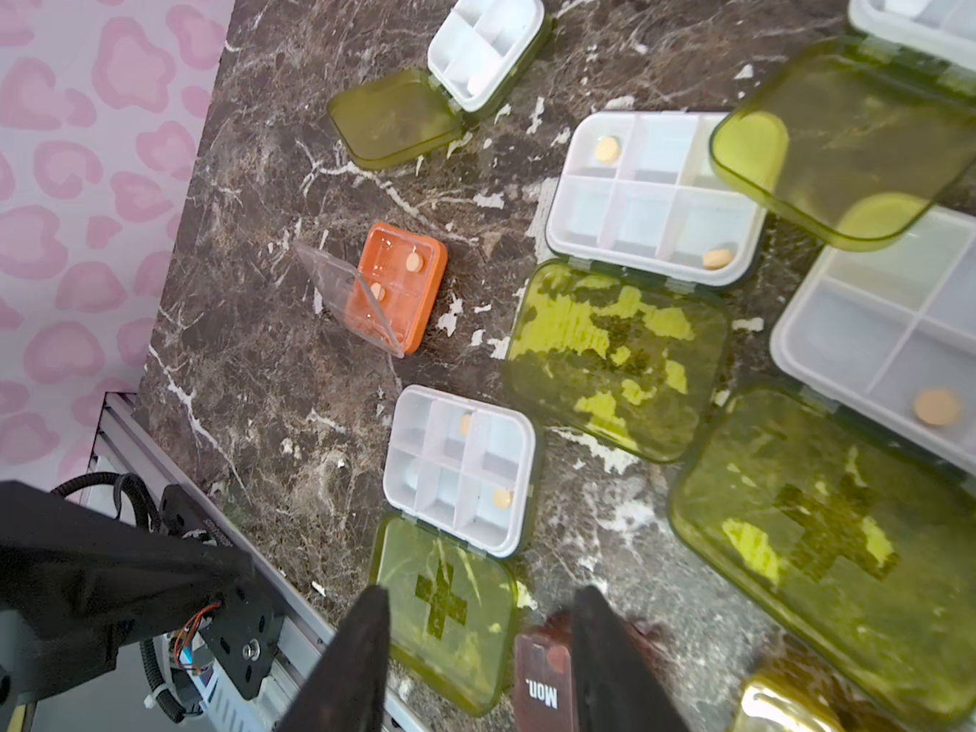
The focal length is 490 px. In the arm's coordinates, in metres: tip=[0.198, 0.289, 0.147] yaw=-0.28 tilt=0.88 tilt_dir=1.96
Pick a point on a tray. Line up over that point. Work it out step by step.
Tray: at (642, 212)
Spot straight below the gripper: (675, 517)
Error right in the picture ≈ -0.002 m
Error up in the picture ≈ 0.121 m
Picture right, in the arm's axes = (cos(yaw), sin(yaw)) = (cos(-0.28), sin(-0.28)) = (0.961, -0.276)
Picture up, in the arm's axes = (-sin(yaw), cos(yaw)) = (0.276, 0.961)
Move = error right * picture right + error up * picture up = -0.002 * (0.961, -0.276) + 0.121 * (0.276, 0.961) = (0.031, 0.117) m
Target = tip + move = (0.198, 0.289) + (0.031, 0.117) = (0.229, 0.406) m
Length of the move = sqrt(0.031^2 + 0.117^2) = 0.121 m
Lined up before the move (within 0.02 m)? 0.121 >= 0.02, so no
